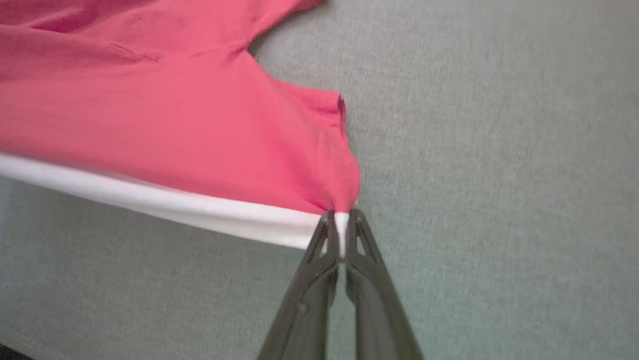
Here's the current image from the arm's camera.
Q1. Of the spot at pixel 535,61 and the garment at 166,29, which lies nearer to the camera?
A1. the spot at pixel 535,61

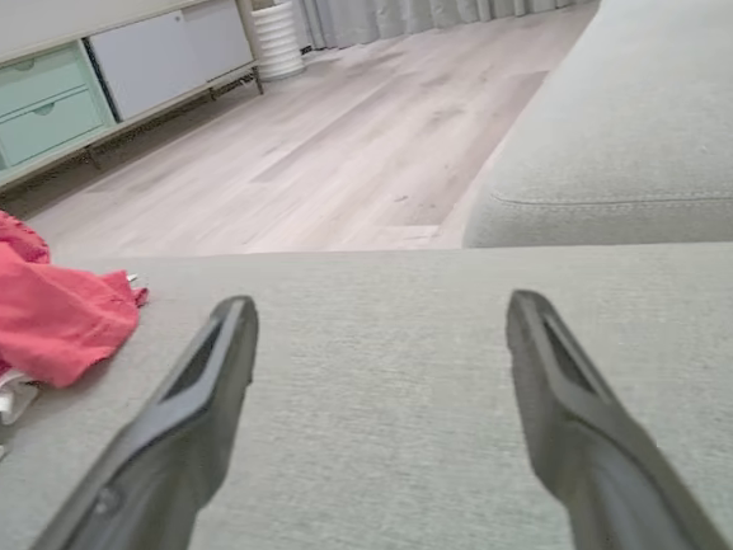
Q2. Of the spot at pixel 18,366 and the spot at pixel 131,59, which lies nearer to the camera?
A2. the spot at pixel 18,366

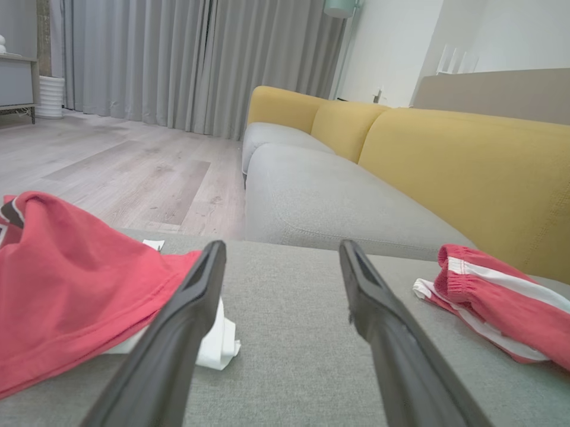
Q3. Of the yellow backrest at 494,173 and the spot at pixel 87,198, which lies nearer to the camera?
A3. the yellow backrest at 494,173

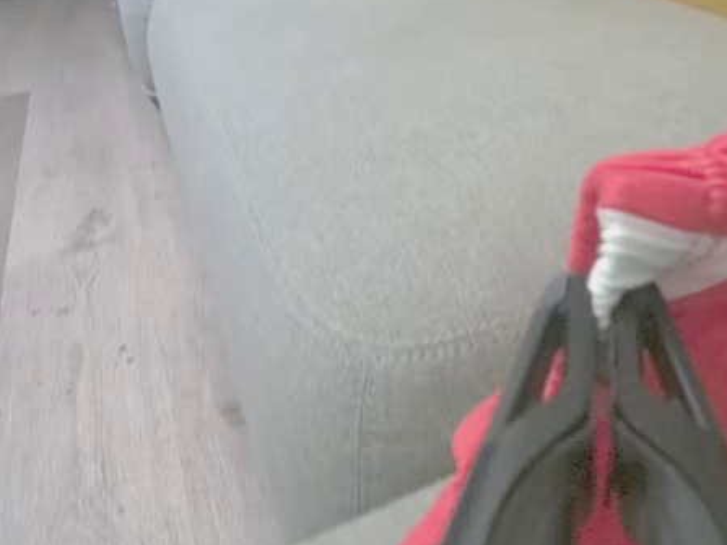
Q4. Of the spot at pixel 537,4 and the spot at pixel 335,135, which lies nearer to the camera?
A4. the spot at pixel 335,135

